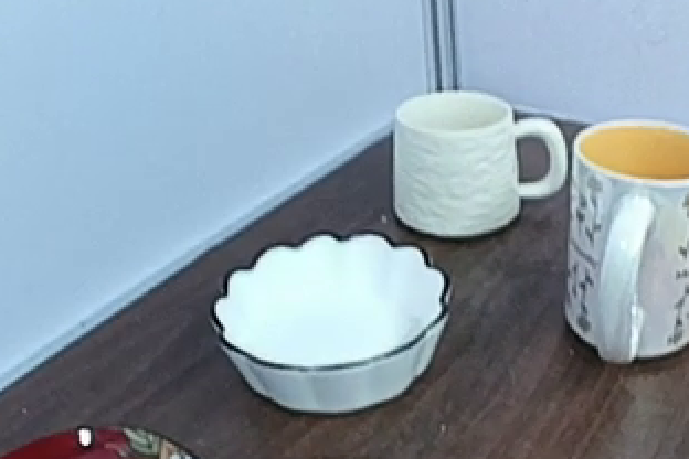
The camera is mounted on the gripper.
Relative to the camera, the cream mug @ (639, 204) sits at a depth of thirty-five centimetres.
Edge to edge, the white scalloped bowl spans thirteen centimetres.
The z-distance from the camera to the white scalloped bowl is forty-seven centimetres.
